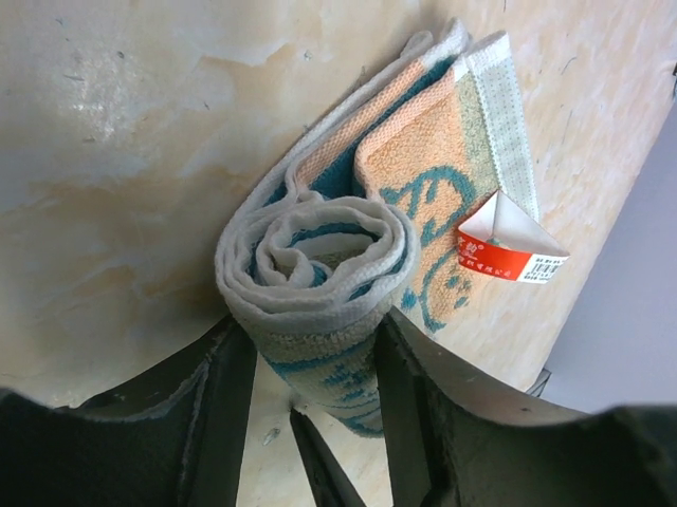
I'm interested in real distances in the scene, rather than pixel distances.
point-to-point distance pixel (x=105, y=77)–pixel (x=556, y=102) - 271 millimetres
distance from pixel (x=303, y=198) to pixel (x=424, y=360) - 60 millimetres
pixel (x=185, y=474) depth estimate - 67 millimetres
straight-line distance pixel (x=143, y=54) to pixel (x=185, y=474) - 81 millimetres
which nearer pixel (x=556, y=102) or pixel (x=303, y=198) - pixel (x=303, y=198)
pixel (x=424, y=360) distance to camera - 95 millimetres
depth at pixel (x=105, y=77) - 89 millimetres
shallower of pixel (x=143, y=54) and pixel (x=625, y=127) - pixel (x=143, y=54)
